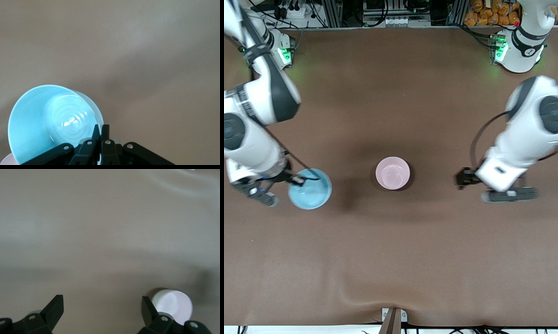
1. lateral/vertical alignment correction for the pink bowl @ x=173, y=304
Lining the jaws up with the pink bowl @ x=173, y=304 requires a translation of 8 inches to the right and 5 inches down.
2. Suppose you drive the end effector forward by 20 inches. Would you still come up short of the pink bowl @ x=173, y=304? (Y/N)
N.
